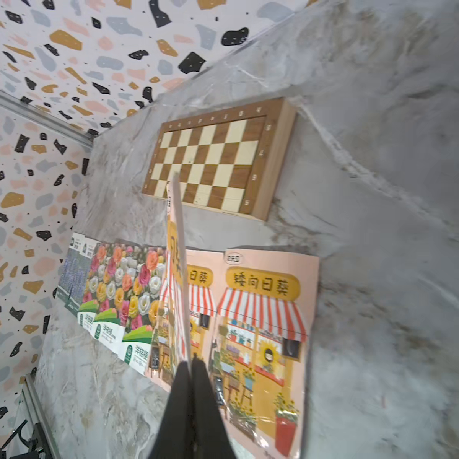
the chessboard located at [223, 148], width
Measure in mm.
About 121 mm, judging by the image.

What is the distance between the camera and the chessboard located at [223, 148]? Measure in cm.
The chessboard located at [223, 148] sits about 31.4 cm away.

